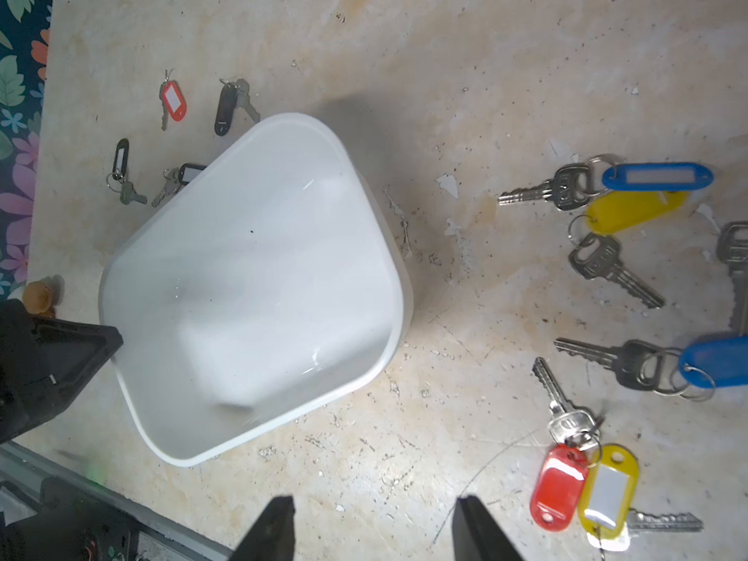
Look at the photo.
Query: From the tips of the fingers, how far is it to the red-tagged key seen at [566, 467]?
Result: Around 166 mm, I'd say.
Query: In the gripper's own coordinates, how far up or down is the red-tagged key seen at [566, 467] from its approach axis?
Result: Go 78 mm down.
